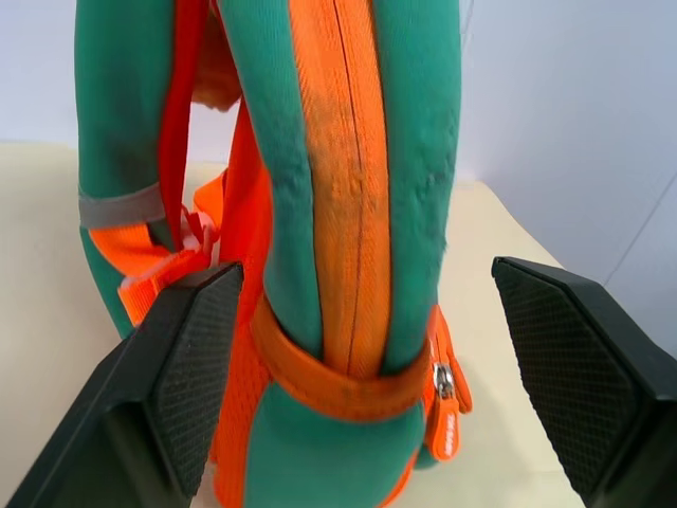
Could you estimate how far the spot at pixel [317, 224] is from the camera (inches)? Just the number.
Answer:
3.2
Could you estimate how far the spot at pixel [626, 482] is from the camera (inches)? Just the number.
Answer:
2.4
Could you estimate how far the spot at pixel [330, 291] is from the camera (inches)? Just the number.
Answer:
3.4
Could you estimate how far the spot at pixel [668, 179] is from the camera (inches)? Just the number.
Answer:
26.3
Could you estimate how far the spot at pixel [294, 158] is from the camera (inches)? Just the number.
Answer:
3.0
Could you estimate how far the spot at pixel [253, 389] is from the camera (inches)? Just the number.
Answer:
4.3
